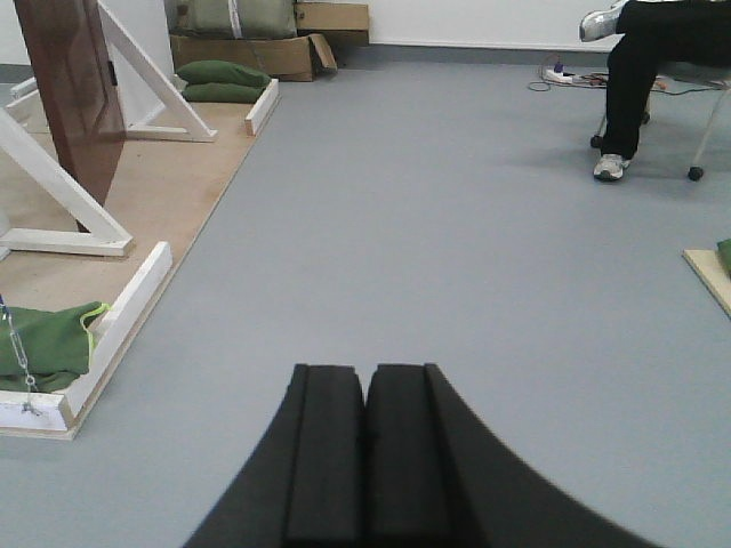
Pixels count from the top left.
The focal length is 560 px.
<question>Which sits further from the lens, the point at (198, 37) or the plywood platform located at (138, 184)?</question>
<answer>The point at (198, 37)</answer>
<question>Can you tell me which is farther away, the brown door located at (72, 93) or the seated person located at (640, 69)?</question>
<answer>The seated person</answer>
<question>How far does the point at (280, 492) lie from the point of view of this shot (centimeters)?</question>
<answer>Around 10 centimeters</answer>
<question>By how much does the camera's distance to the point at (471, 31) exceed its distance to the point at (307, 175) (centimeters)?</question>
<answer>Around 144 centimeters</answer>
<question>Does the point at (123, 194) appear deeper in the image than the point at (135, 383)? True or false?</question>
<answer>True</answer>
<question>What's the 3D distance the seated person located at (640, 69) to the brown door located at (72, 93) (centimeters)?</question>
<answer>Around 204 centimeters</answer>
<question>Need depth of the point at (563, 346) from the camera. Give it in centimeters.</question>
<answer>Around 149 centimeters</answer>
